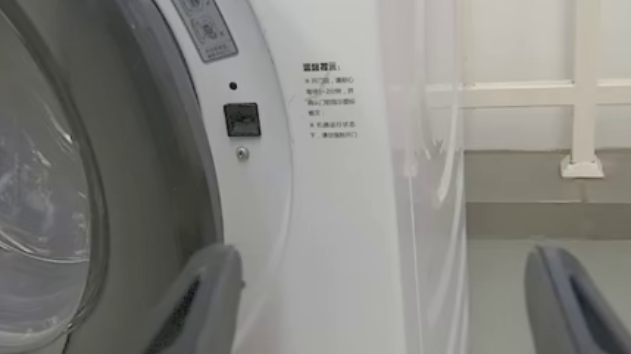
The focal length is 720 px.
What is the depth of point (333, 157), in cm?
44.0
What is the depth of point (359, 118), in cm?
42.6
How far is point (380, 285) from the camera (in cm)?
47.1
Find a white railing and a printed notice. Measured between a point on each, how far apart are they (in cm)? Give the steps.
White railing: pixel (586, 90), depth ~ 131.2 cm
Printed notice: pixel (324, 82), depth ~ 42.2 cm
Difference in the image plane ~ 45.9 cm
Depth difference = 131.2 - 42.2 = 89.0 cm
Total distance = sqrt(difference in the image plane**2 + depth difference**2) = sqrt(45.9**2 + 89.0**2) = 100.1 cm
